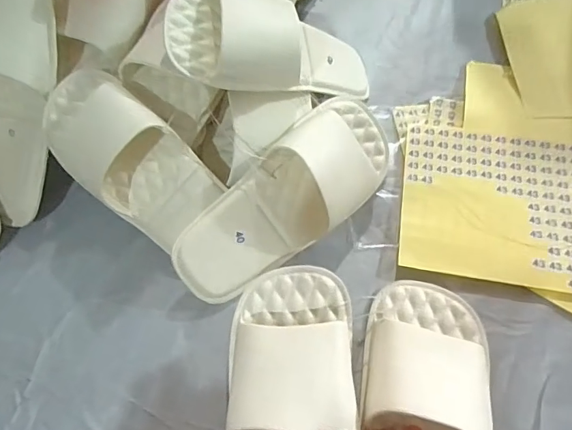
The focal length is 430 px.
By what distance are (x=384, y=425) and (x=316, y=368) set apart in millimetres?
76

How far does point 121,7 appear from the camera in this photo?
0.42m

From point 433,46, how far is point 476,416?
1.307ft

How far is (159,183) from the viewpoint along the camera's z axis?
0.40 metres

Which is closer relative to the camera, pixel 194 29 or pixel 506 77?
pixel 194 29

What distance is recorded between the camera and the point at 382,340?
13.61 inches

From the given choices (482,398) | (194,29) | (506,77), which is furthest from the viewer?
(506,77)

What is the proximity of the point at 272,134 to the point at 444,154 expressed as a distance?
0.576ft

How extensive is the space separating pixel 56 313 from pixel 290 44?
315 millimetres

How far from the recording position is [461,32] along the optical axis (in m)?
0.51

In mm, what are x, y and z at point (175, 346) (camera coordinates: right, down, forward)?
(-97, 114, 378)

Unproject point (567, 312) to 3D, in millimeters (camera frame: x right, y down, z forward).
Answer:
(238, 81, 369)

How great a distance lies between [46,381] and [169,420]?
0.12 meters

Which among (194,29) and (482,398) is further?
(194,29)

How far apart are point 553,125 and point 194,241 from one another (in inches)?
14.79

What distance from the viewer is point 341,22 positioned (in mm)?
532

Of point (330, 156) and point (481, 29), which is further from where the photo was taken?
point (481, 29)

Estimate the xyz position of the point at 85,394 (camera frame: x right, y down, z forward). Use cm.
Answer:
(-16.8, 14.9, 36.3)

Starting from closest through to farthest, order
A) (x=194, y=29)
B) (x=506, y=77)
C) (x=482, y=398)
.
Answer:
(x=482, y=398), (x=194, y=29), (x=506, y=77)

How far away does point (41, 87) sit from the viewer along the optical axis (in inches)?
15.73

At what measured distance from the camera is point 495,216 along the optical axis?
40.5 centimetres

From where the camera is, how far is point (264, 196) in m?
0.39

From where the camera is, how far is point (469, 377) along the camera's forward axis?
0.33 metres
